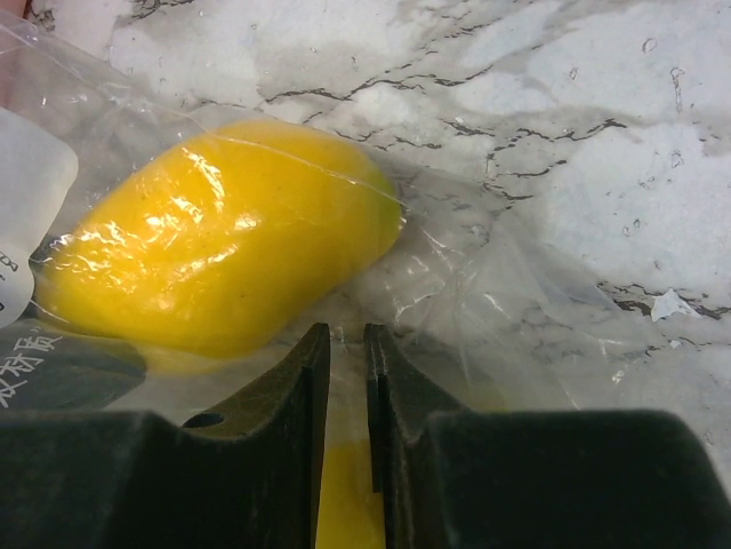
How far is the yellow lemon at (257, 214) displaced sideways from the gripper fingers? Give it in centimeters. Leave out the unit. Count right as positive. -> -2.4
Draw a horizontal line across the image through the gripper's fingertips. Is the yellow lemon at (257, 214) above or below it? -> above
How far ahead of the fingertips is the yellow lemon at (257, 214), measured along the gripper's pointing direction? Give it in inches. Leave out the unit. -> 0.5
